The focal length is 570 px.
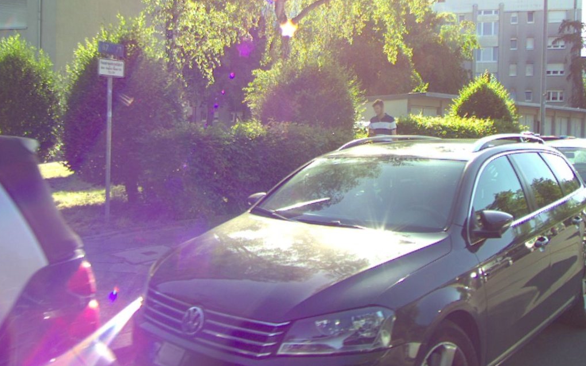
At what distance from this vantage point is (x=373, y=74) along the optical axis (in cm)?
3659

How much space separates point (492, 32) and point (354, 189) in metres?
64.2

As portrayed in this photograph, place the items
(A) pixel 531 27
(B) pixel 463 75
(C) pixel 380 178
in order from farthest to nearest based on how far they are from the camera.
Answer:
(A) pixel 531 27, (B) pixel 463 75, (C) pixel 380 178

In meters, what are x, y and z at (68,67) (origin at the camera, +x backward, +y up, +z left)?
(-8.51, 1.74, 3.55)

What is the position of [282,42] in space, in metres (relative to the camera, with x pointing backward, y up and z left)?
(-20.38, 4.86, 0.41)

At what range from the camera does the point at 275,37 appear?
21.1 meters

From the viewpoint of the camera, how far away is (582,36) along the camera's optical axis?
5778 cm

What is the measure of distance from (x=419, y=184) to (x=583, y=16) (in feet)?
200

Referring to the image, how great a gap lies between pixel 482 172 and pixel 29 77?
35.5ft

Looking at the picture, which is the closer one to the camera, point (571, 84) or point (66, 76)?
point (66, 76)

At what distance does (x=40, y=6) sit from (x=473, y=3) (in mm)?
55026

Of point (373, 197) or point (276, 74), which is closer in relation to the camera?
point (373, 197)

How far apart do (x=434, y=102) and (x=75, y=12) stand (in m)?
14.7

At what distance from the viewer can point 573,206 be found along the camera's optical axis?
15.2 ft

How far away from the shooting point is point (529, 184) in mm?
4166

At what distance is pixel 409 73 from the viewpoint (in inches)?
1226

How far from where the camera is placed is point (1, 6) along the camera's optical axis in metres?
18.5

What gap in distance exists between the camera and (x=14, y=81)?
11.8 metres

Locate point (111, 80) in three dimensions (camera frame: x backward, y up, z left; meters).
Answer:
(-8.17, 1.47, 2.72)

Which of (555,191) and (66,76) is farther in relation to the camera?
(66,76)

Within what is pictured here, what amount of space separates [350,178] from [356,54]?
2968 cm

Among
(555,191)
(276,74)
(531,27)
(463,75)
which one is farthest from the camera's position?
(531,27)

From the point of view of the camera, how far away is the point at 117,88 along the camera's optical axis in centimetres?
816
